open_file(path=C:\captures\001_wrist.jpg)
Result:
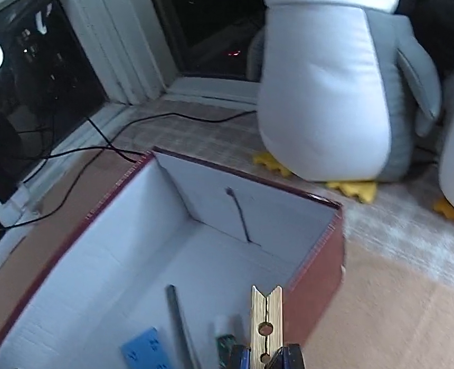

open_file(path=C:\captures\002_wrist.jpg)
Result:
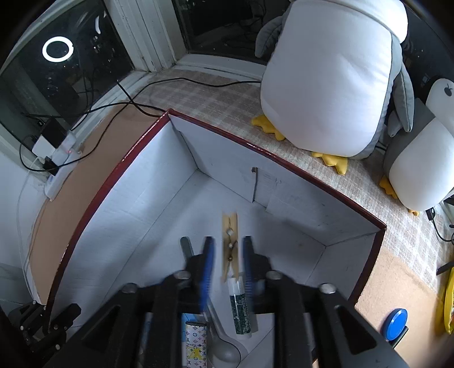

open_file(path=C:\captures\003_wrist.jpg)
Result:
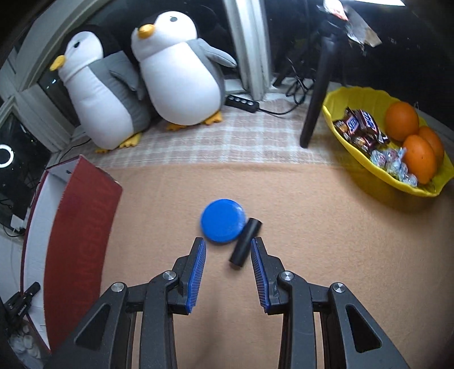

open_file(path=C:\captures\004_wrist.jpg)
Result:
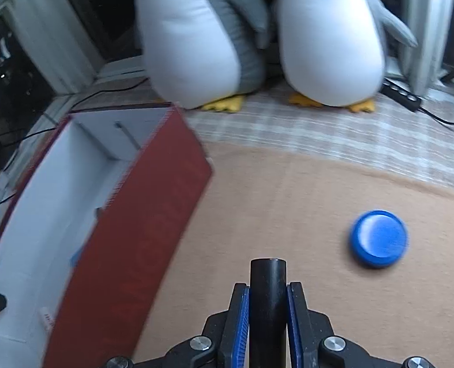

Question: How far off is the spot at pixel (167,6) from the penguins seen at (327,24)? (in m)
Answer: 0.177 meters

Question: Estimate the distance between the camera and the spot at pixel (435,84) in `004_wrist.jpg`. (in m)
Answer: 0.276 meters

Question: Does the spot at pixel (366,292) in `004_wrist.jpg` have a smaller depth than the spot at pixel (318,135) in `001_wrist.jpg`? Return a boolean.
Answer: true

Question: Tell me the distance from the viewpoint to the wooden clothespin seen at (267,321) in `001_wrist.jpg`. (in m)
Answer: 0.112 meters

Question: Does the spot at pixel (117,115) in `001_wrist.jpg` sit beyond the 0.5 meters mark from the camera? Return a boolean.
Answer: true

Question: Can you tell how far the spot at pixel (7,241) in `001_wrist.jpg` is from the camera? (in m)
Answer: 0.438 meters

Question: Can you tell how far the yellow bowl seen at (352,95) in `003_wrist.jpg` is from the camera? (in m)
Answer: 0.202 meters

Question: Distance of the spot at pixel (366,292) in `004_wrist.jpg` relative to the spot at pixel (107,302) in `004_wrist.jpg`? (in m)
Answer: 0.207 meters

